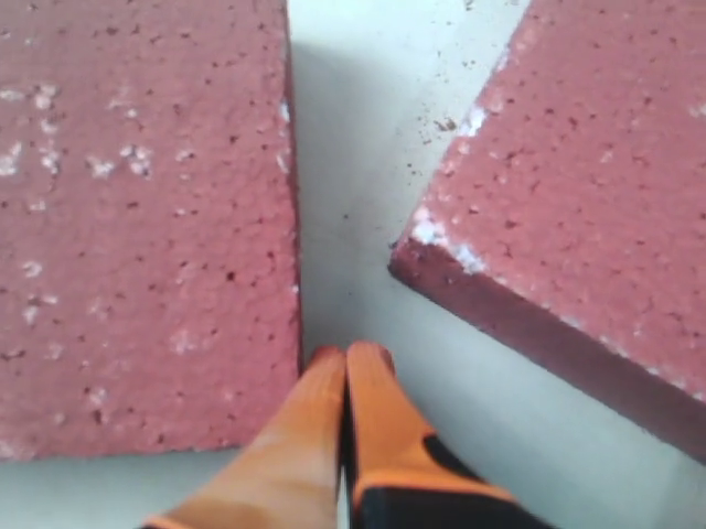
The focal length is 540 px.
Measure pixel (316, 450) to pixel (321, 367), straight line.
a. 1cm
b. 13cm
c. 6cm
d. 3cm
d
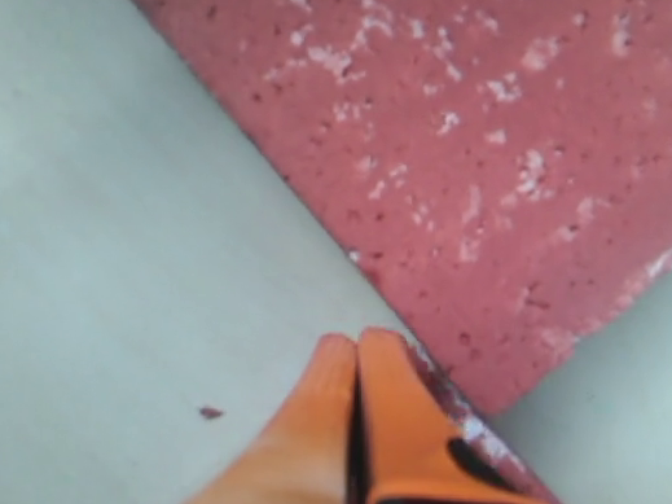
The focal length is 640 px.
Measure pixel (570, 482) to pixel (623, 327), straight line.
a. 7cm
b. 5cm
b
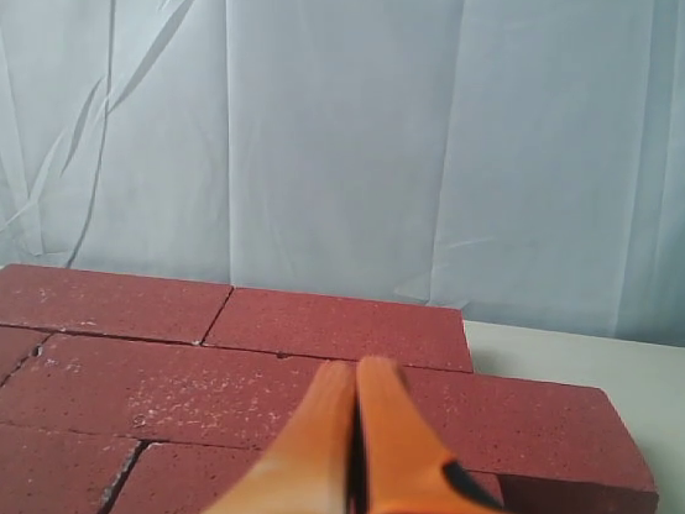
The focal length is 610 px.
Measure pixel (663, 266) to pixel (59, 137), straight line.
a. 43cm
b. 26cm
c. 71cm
c
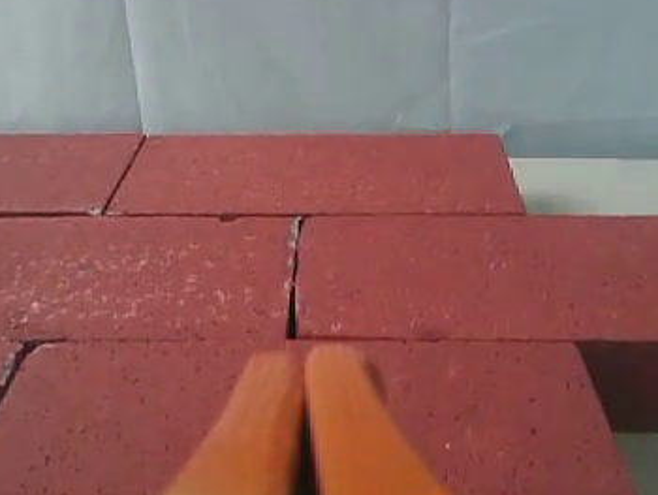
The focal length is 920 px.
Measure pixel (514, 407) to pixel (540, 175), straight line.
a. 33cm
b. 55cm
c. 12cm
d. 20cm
a
